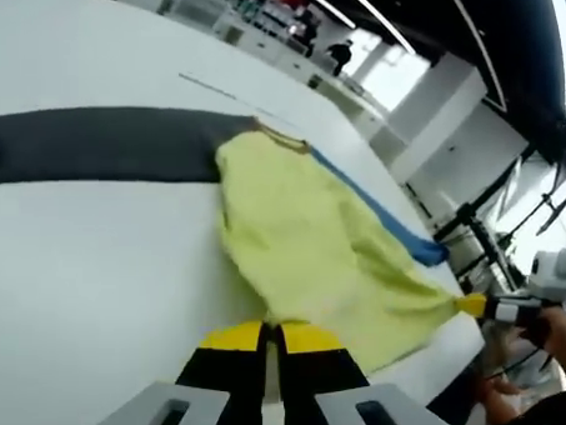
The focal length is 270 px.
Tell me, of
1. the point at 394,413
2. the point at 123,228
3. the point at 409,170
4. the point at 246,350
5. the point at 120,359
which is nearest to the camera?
the point at 394,413

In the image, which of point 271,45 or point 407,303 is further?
point 271,45

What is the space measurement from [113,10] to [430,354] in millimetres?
1149

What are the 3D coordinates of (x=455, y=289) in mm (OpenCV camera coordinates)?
(435, 191, 544)

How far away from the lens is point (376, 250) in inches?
12.66

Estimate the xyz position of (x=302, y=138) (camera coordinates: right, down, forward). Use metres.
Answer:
(0.043, -0.158, 0.548)

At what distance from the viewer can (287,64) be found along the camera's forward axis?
2240mm

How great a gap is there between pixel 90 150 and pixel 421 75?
18.203ft

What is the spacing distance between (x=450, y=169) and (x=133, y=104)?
493.9 centimetres

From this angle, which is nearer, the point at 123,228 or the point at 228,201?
the point at 123,228

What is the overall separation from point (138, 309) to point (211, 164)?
0.191 metres

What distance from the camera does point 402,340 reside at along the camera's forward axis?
0.257 metres

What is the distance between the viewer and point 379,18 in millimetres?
4017

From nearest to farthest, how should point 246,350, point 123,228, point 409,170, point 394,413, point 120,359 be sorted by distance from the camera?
point 394,413
point 246,350
point 120,359
point 123,228
point 409,170

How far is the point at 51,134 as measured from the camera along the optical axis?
173 millimetres

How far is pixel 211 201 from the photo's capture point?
0.253m

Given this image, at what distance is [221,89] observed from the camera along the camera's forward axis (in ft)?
1.582

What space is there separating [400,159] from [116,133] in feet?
14.143

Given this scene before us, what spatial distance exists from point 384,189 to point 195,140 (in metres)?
0.522

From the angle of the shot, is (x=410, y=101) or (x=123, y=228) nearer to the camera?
(x=123, y=228)

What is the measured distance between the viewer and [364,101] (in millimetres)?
3044

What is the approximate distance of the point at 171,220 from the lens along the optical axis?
0.679 ft

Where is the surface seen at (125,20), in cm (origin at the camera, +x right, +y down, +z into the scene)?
(-43.9, -54.9, 50.5)
